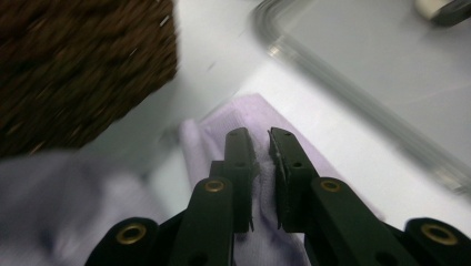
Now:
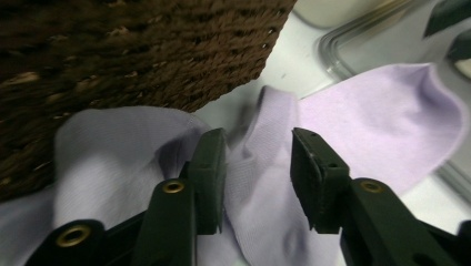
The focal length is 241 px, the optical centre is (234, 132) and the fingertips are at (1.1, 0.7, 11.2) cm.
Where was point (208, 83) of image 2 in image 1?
[93, 107]
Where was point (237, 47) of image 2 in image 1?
[112, 57]
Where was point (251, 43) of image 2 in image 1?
[134, 46]
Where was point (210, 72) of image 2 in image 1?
[90, 94]
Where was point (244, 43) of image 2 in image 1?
[122, 49]
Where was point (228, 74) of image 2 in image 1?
[121, 88]
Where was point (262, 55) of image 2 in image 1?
[169, 51]
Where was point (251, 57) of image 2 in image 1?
[149, 58]
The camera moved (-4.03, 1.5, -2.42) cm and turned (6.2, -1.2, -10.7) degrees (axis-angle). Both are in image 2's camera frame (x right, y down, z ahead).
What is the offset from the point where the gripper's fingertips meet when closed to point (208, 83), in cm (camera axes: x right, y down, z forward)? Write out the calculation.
In image 1: (93, 107)
Lens distortion: small
Without the rotation = (93, 107) rotated by (-6.2, 1.2, 10.7) degrees = (106, 108)
Shift in x = 106 - 208 = -102 px
Pixels from centre = 106 - 234 = -128 px
Depth = (focal length * move right - pixels from centre * move ahead) / shift = (241 * (-4.03) - (-128) * (-2.42)) / (-102) = (-971.23 - 309.76) / (-102) = -1280.99 / (-102) = 12.6 cm
Right of the camera = (x - centre x) * depth / focal length = (208 - 234) * 12.6 / 241 = -1.4 cm
Down from the camera = (y - centre y) * depth / focal length = (83 - 132) * 12.6 / 241 = -2.6 cm
From the fingertips = (right, down, depth) - fingertips = (-1.4, -2.6, 12.6) - (1.1, 0.7, 11.2) = (-2.5, -3.3, 1.4) cm
Between the fingers? no
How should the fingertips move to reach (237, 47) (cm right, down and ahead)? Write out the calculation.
In image 1: (112, 57)
Lens distortion: small
Without the rotation = (112, 57) rotated by (-6.2, 1.2, 10.7) degrees = (135, 65)
Shift in x = 135 - 237 = -102 px
Pixels from centre = 135 - 234 = -99 px
Depth = (focal length * move right - pixels from centre * move ahead) / shift = (241 * (-4.03) - (-99) * (-2.42)) / (-102) = (-971.23 - 239.58) / (-102) = -1210.81 / (-102) = 11.9 cm
Right of the camera = (x - centre x) * depth / focal length = (237 - 234) * 11.9 / 241 = 0.1 cm
Down from the camera = (y - centre y) * depth / focal length = (47 - 132) * 11.9 / 241 = -4.2 cm
From the fingertips = (right, down, depth) - fingertips = (0.1, -4.2, 11.9) - (1.1, 0.7, 11.2) = (-1.0, -4.9, 0.7) cm
Between the fingers? no
